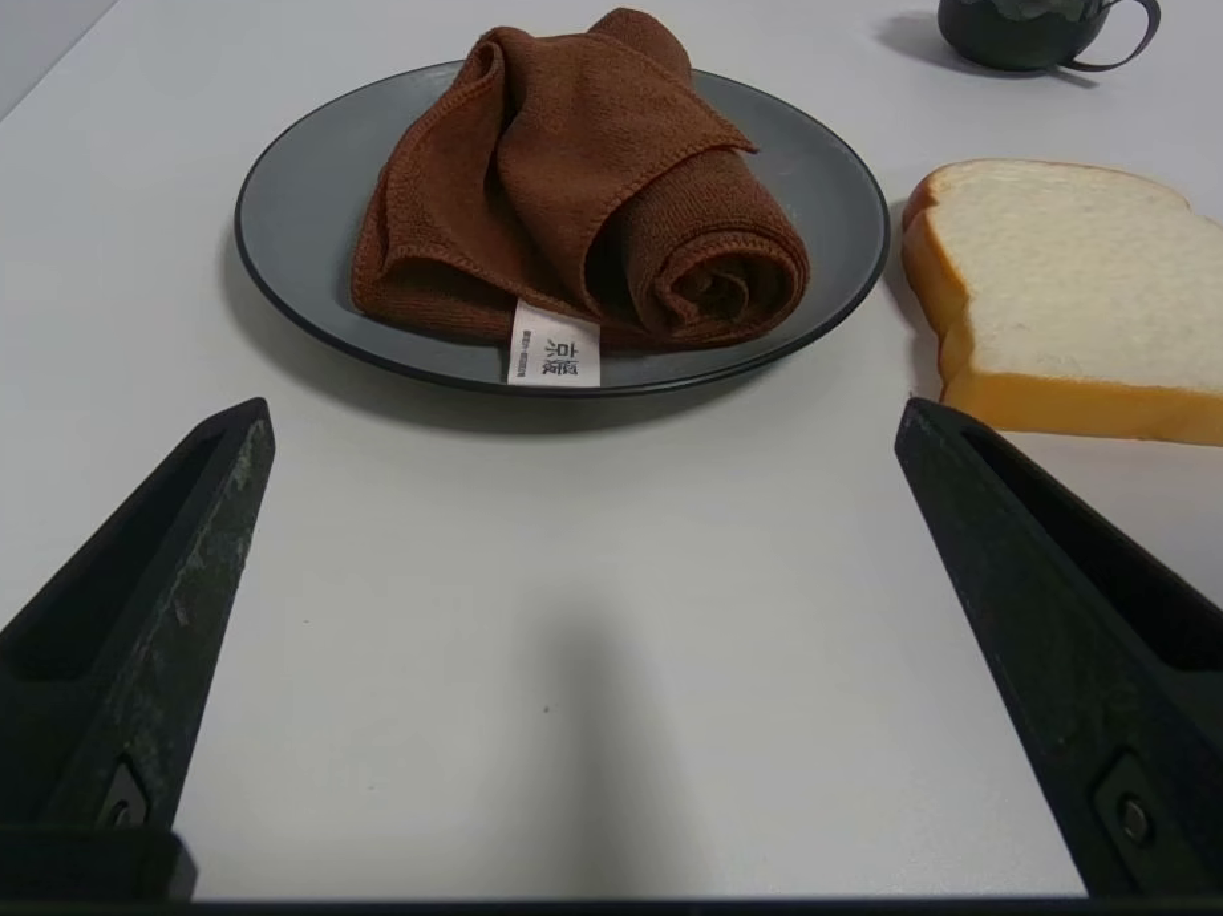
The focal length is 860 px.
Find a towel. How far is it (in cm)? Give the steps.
Location: (583, 185)
Edges: (380, 170), (767, 187)
Size in the image = √((767 − 380)² + (187 − 170)²) = 387 px
Real size ≈ 12.3 cm
Depth = focal length × real size ÷ size in the image = 860 × 12.3 ÷ 387 = 27.3 cm
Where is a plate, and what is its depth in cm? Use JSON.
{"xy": [304, 213], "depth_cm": 30.7}
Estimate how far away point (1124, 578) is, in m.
0.085
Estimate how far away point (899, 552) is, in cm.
22.2
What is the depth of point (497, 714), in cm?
19.4
